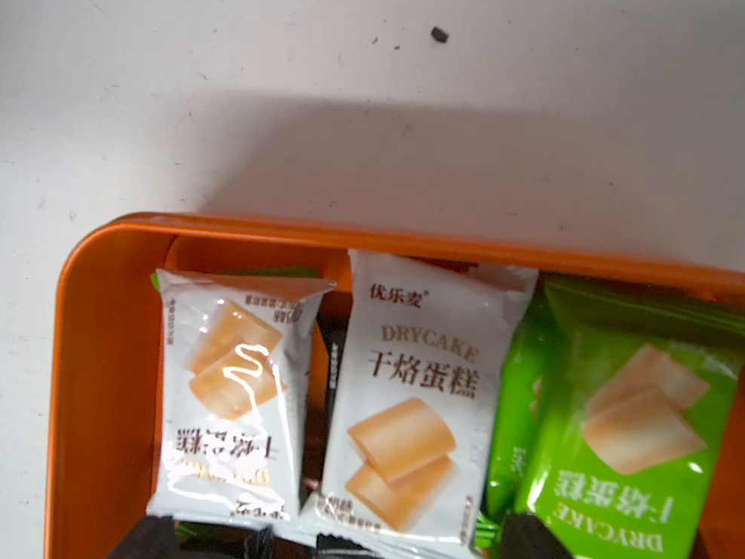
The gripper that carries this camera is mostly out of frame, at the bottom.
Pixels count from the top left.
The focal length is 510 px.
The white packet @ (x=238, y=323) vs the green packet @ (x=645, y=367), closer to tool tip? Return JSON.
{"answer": "white packet"}

